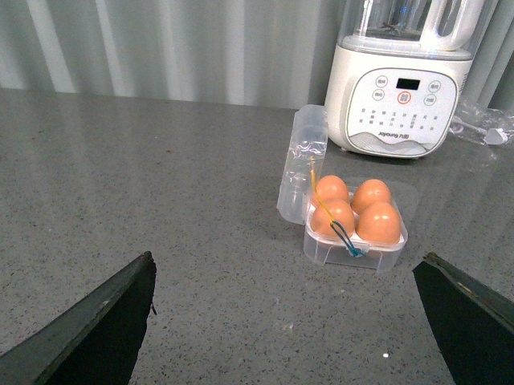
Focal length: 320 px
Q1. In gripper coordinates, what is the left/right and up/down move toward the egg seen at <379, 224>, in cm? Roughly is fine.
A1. Aligning the claw with the egg seen at <379, 224> in the tool frame takes 11 cm to the right and 11 cm down.

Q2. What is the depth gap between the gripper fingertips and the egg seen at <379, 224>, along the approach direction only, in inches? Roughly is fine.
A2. The fingertips would come level with the egg seen at <379, 224> after a forward move of 7 in.

